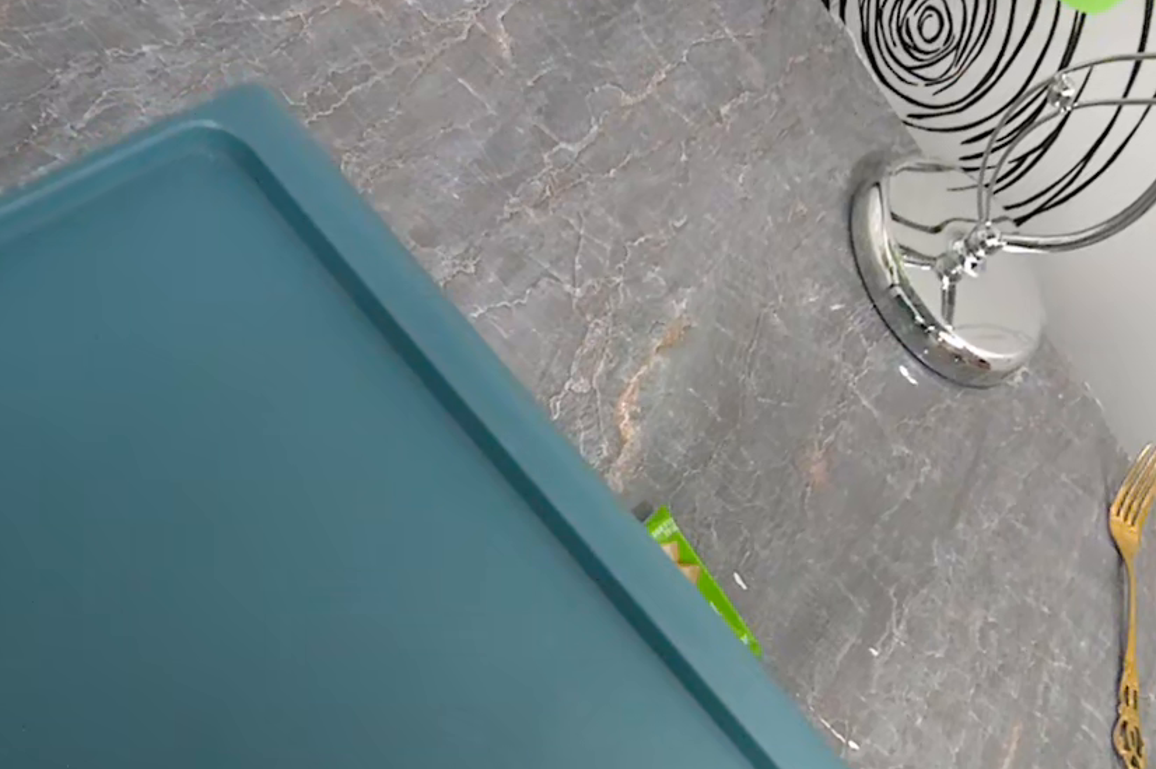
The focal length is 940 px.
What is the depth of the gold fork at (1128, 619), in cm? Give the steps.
Real size ≈ 18.7 cm
Endpoints: (1117, 753), (1142, 452)
Apparent size = √((1142 - 1117)² + (753 - 452)²) = 302 px
Distance = focal length × real size / apparent size = 940 × 18.7 / 302 = 58.2 cm
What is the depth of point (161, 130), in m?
0.12
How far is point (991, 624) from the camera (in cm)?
51.4
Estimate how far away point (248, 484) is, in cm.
11.8
